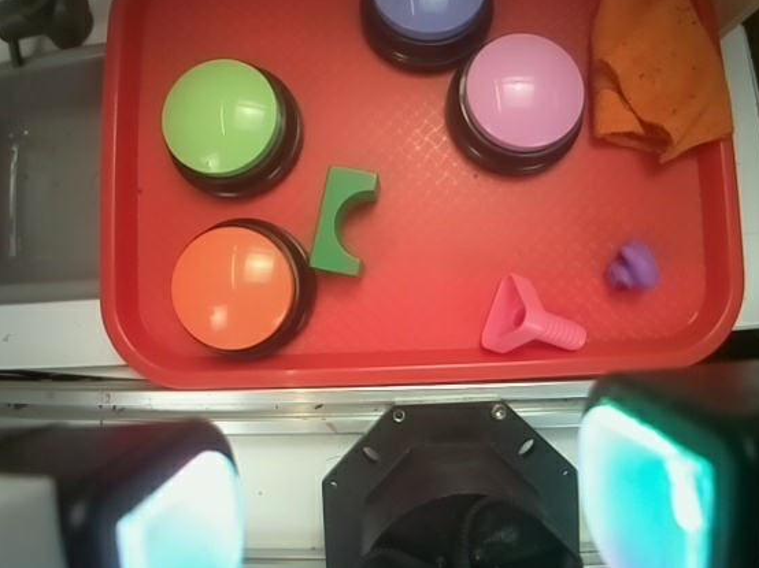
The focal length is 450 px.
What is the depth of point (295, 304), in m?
0.272
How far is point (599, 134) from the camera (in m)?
0.283
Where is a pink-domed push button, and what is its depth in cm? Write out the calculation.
Position in the image: (518, 99)
Opposite edges: (469, 155), (568, 56)
Size in the image = √((568 − 469)² + (155 − 56)²) = 140 px
True size ≈ 8.2 cm
Depth = focal length × true size / size in the image = 450 × 8.2 / 140 = 26.4 cm
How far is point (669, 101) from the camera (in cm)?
27.1
